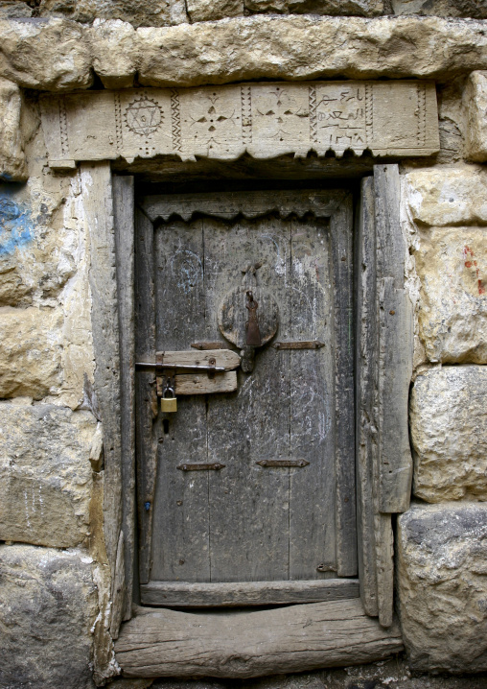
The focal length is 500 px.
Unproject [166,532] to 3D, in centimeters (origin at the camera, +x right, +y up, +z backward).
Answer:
(-32, -77, -204)

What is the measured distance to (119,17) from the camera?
5.50 ft

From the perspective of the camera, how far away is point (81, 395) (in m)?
1.75

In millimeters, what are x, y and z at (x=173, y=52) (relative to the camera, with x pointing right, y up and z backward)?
(-223, 935, -1597)

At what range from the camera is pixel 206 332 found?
1987 millimetres

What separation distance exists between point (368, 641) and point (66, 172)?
2030mm

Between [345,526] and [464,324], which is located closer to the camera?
[464,324]

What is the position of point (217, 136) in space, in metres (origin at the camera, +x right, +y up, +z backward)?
(-0.09, 0.71, -1.71)

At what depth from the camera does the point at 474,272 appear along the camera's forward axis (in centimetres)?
172

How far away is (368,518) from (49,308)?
1.41 meters

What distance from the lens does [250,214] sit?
6.33 ft

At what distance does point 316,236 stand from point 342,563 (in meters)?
1.32

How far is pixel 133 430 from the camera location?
1.84 m

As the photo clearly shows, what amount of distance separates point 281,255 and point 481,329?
778mm

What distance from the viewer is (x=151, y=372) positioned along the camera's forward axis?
1.96 meters

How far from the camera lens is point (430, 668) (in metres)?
1.80

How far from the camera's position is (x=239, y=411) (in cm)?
201

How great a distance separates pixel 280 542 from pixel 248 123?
1615 millimetres

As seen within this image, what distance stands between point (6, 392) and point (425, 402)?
1462 millimetres
